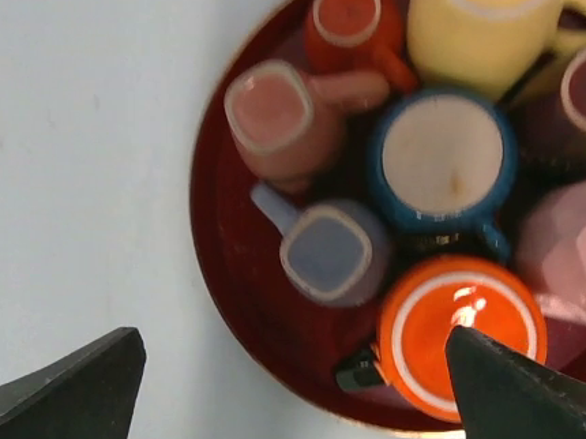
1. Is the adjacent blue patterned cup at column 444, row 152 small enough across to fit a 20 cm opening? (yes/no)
Yes.
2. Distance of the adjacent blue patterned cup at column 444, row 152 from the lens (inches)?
11.0 in.
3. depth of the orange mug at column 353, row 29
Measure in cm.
29.3 cm.
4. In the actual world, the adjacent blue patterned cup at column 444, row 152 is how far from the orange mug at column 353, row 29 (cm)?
8.6 cm.
